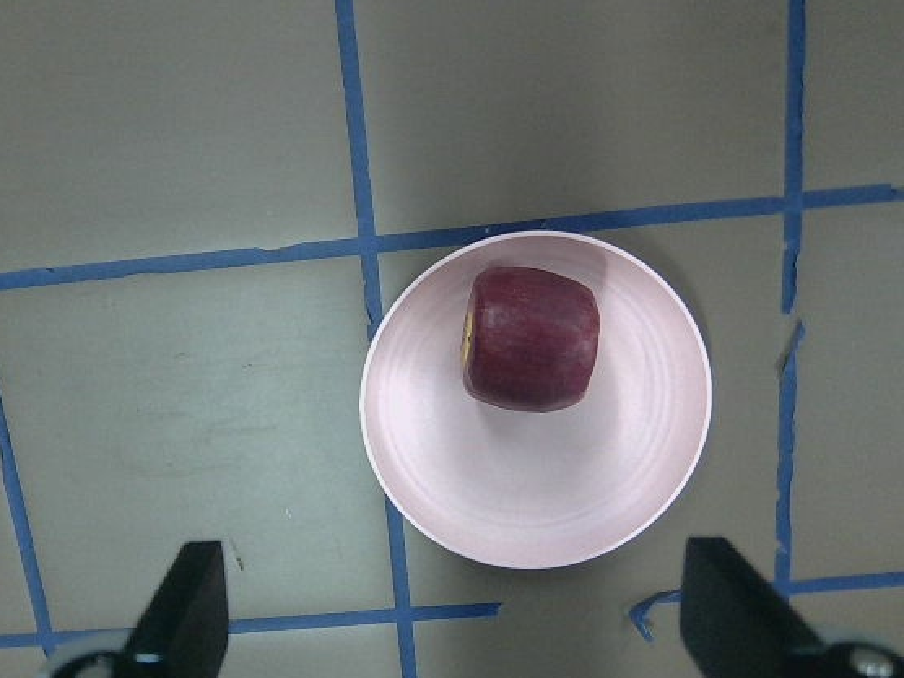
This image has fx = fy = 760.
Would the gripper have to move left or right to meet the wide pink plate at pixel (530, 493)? right
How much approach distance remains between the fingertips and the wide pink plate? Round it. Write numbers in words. eleven inches
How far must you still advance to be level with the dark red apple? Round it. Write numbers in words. nine inches
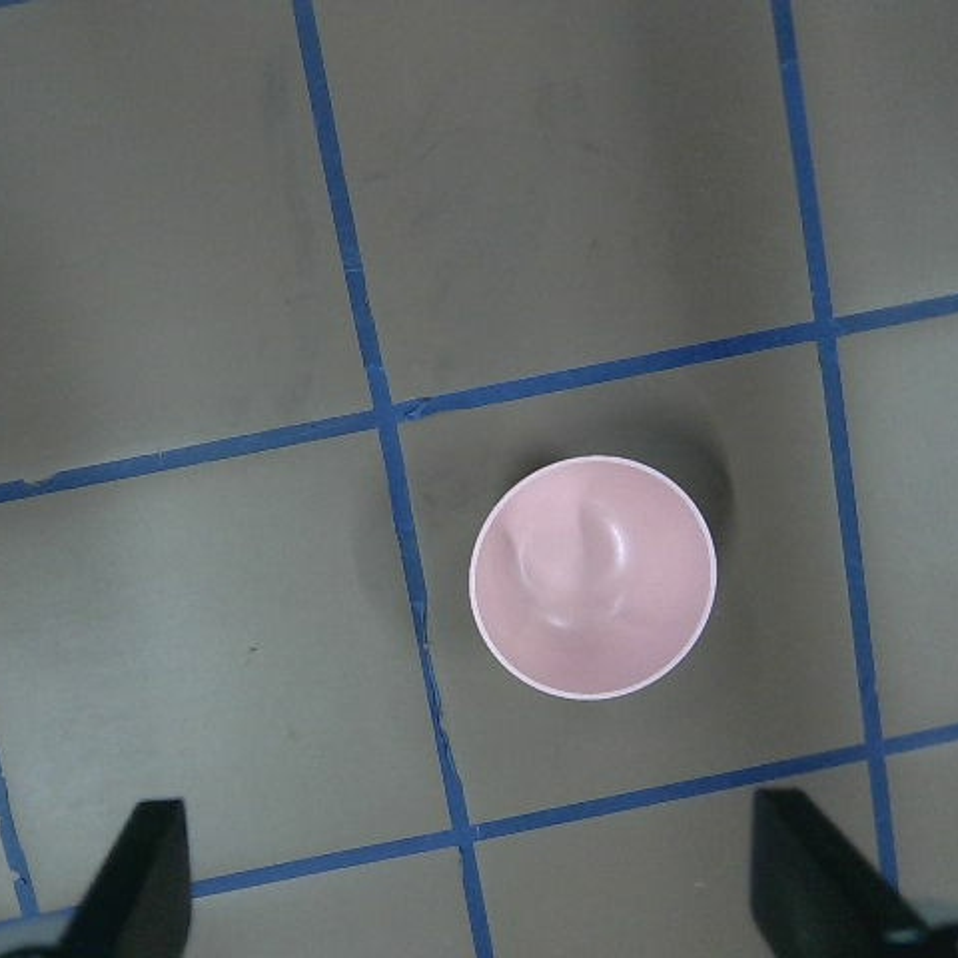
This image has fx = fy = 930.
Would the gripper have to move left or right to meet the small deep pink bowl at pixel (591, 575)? right
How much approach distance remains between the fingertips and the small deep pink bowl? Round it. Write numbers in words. thirteen inches
